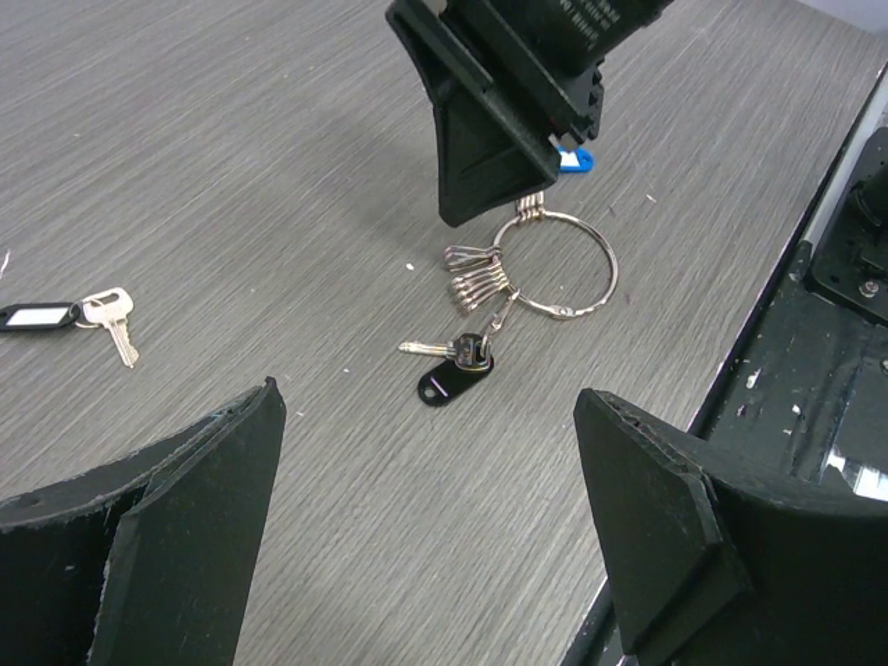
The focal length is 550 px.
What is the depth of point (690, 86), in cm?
46.1
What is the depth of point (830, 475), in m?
0.30
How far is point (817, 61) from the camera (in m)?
0.50
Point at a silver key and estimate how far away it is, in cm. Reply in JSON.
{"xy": [106, 308], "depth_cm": 30.7}
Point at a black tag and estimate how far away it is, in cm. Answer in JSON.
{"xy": [441, 385], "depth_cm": 30.3}
